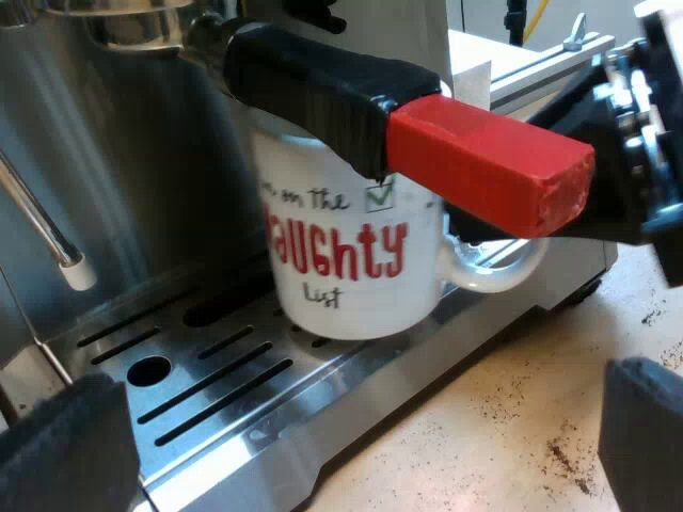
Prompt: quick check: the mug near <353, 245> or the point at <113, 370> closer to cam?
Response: mug near <353, 245>

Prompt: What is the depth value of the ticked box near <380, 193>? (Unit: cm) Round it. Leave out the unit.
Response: 23

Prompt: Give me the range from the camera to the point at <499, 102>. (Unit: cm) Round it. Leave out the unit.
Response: 60

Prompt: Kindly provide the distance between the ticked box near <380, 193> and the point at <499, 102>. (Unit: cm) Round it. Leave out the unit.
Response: 41

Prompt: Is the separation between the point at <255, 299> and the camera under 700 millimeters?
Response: Yes.

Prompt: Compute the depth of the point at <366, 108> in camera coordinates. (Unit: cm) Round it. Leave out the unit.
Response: 16

